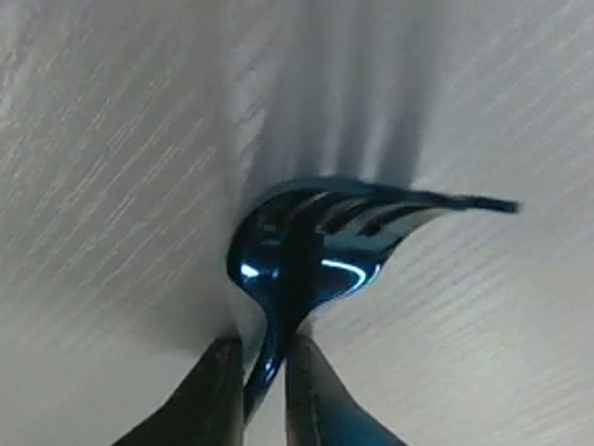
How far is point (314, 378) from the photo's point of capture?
117mm

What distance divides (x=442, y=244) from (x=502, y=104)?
0.098 feet

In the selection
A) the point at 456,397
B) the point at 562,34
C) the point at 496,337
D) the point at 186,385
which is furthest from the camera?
the point at 456,397

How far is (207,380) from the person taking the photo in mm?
115

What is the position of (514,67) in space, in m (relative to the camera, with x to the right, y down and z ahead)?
(0.024, -0.017, 0.091)

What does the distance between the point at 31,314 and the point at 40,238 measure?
24 millimetres

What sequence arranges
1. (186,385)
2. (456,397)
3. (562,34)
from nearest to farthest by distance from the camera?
(562,34)
(186,385)
(456,397)

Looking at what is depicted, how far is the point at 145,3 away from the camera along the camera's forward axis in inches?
3.19

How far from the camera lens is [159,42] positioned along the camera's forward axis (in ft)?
0.28

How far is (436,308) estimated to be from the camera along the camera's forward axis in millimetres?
137

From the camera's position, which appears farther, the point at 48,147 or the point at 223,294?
the point at 223,294

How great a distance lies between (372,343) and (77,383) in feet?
0.19

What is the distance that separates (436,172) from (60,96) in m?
0.05

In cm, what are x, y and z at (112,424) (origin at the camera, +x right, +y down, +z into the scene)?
(-4.1, 4.4, 17.4)

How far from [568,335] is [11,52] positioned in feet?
0.35

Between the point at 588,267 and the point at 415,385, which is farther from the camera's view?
the point at 415,385

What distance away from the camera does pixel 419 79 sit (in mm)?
92

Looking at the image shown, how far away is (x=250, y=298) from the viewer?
130mm

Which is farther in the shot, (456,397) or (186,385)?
(456,397)

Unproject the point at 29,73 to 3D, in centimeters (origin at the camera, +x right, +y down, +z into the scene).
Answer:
(-2.9, -1.6, 8.8)

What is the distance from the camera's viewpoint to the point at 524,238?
120 millimetres

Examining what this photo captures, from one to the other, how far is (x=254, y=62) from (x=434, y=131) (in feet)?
0.08

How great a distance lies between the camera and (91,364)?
14.9cm
